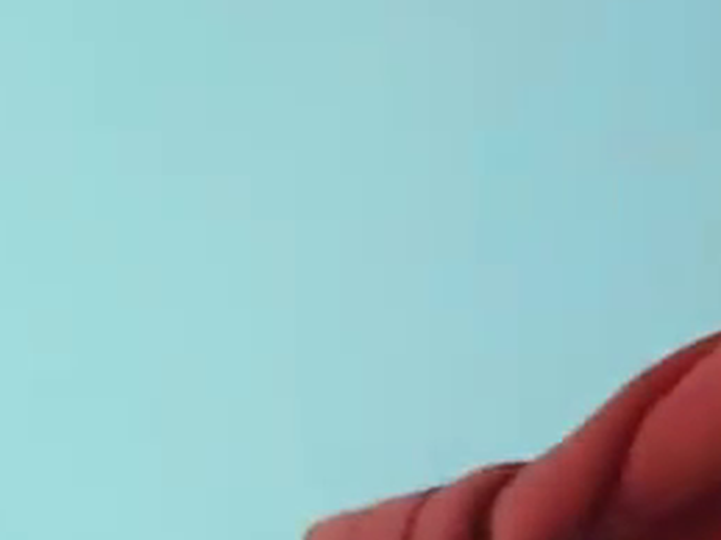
The spot at (x=232, y=318) is how far from the spot at (x=524, y=34)?
1) 7 centimeters
2) 19 centimeters
3) 11 centimeters
4) 31 centimeters
2
The spot at (x=444, y=257) is how far from the spot at (x=229, y=438)?
1) 9 centimeters
2) 6 centimeters
3) 4 centimeters
4) 14 centimeters
4
The spot at (x=15, y=6) is how far from the spot at (x=611, y=107)?
1) 19 centimeters
2) 27 centimeters
2
Does the spot at (x=524, y=34) sit beyond the 130 centimeters mark from the camera?
1) Yes
2) No
2
Depth of the spot at (x=611, y=107) from the viewer?
1) 124 centimeters
2) 270 centimeters
3) 26 centimeters
4) 57 centimeters
4
What's the depth of the spot at (x=15, y=6) in this frame?
1) 95 centimeters
2) 60 centimeters
2
